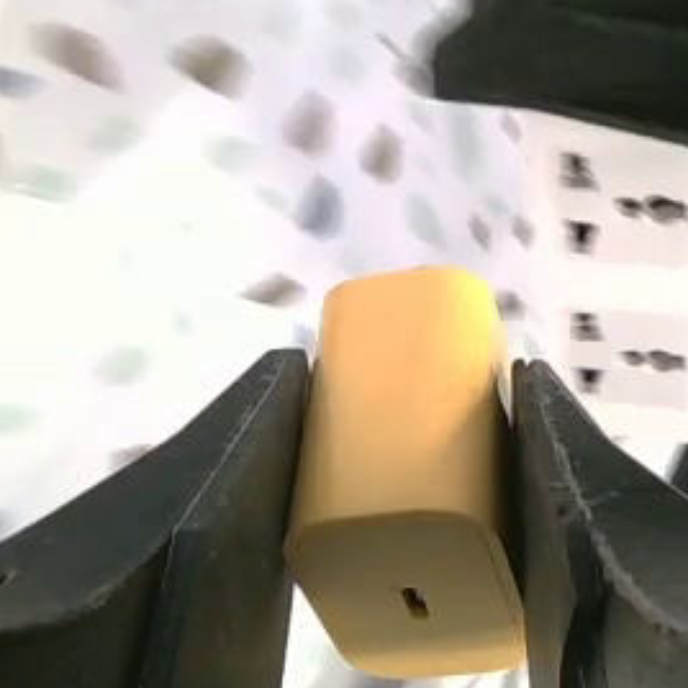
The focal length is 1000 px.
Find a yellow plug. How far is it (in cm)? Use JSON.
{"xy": [409, 468], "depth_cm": 11.6}
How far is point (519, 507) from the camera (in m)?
0.122
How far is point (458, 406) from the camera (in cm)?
12.4
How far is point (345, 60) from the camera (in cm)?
32.5
